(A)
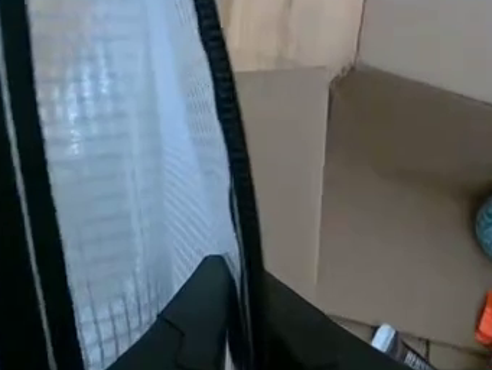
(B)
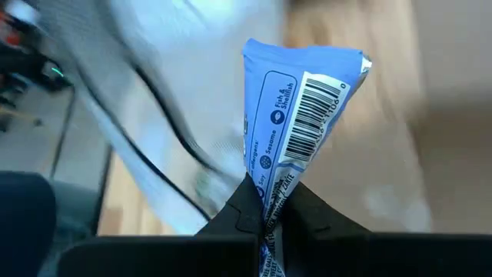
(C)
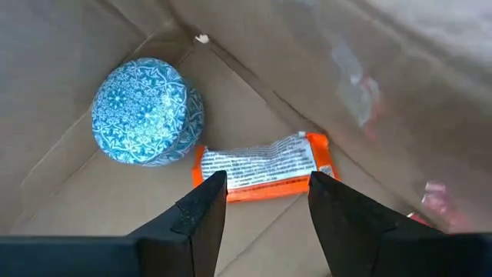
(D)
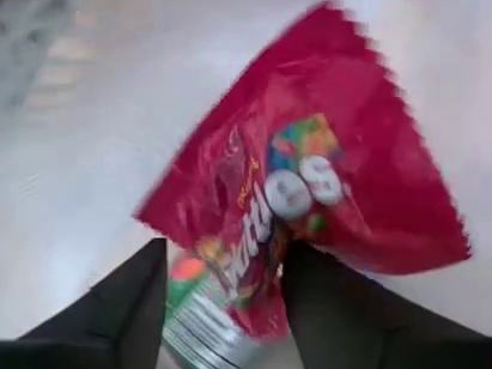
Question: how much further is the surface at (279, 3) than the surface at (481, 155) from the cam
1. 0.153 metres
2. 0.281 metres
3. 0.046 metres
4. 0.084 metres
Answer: 4

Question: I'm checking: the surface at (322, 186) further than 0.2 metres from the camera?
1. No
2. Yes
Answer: 1

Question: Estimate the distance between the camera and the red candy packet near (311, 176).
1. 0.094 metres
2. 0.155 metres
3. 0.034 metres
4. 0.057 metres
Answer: 1

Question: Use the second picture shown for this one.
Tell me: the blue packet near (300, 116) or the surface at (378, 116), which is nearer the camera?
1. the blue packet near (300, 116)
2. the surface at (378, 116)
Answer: 1

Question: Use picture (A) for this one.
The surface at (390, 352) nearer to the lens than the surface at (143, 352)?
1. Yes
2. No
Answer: 2

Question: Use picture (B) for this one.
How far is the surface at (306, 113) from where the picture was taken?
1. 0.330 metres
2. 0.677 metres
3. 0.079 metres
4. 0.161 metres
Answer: 3

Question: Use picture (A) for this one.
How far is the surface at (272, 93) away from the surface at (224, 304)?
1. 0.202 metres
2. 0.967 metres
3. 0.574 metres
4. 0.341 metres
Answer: 1

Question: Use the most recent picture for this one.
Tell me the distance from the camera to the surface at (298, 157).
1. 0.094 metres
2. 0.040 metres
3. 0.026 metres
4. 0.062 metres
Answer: 1

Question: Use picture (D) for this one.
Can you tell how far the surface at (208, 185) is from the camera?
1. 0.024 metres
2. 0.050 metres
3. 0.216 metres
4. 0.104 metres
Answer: 4

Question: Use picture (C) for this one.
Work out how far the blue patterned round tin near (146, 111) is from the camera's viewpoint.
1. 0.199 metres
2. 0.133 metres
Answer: 2

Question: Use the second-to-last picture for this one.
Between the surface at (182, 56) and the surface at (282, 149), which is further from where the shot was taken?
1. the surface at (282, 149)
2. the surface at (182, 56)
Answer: 2

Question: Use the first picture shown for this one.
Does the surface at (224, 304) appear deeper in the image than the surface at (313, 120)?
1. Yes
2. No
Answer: 2

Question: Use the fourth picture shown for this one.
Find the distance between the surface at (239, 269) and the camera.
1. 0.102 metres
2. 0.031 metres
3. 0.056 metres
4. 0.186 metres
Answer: 1

